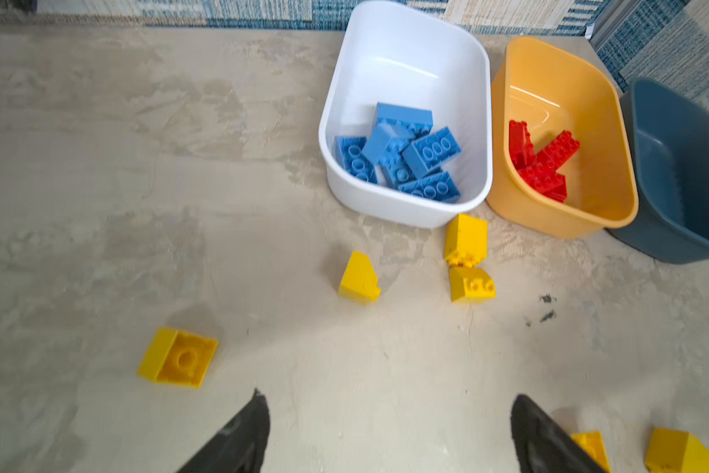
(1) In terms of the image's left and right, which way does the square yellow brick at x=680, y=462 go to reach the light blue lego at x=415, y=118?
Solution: left
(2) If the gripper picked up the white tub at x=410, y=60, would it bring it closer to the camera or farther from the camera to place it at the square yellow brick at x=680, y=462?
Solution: closer
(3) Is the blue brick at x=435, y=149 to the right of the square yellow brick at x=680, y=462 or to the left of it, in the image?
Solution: left
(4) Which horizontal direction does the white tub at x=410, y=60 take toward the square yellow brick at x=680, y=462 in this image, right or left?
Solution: right
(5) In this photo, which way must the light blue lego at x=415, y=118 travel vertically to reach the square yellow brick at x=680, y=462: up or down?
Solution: down
